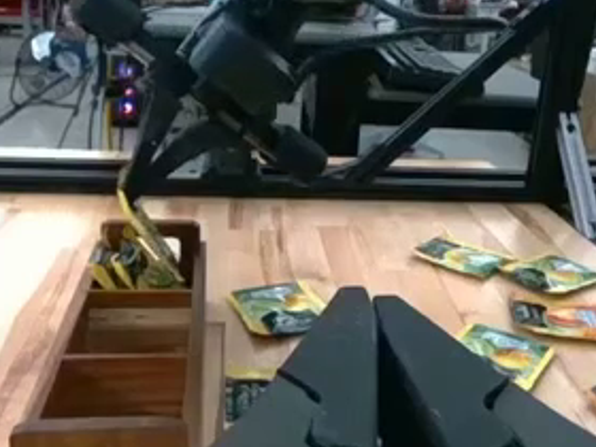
the spot at pixel (550,143)-the spot at pixel (386,322) closer to camera = spot at pixel (386,322)
the spot at pixel (299,318)-the spot at pixel (296,384) closer to camera = spot at pixel (296,384)
the spot at pixel (169,98)-the spot at pixel (394,422) closer to camera = spot at pixel (394,422)
the spot at pixel (292,403) z distance from camera (inches) = 2.8
line length the spot at pixel (386,322) to the spot at pixel (299,318) (inches) = 16.0
distance from the spot at pixel (169,98) to the spot at pixel (292,403) (inches) = 15.0
line length the spot at pixel (550,143) to the spot at pixel (296,384) (inches) = 27.6
